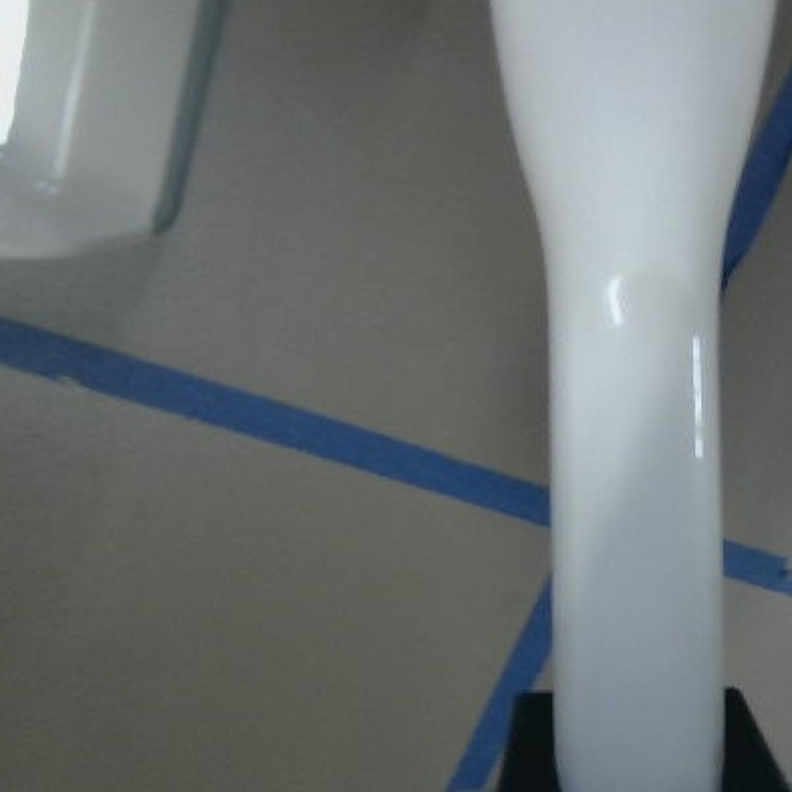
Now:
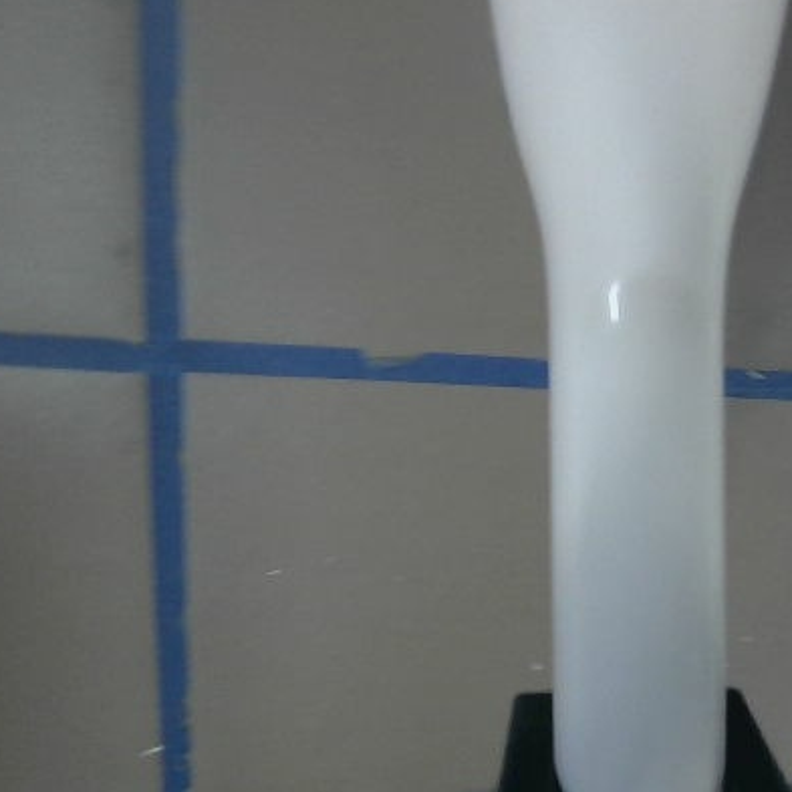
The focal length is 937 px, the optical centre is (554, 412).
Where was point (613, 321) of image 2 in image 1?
moved
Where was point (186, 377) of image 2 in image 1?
hidden
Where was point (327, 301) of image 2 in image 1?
[778, 504]
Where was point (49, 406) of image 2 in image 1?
[447, 544]
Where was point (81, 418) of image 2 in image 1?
[473, 564]
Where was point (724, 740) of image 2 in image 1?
on the gripper
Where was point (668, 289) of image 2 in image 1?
moved
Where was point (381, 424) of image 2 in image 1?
[764, 639]
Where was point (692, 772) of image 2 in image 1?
moved
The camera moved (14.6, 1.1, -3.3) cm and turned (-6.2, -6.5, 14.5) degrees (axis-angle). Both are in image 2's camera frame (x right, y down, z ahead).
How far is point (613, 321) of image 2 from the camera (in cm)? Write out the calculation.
In image 1: it moved, so can't triangulate
Depth by eye ≈ 12.6 cm
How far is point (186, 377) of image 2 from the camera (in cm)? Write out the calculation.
In image 1: hidden, so can't triangulate
Depth by eye ≈ 26.3 cm
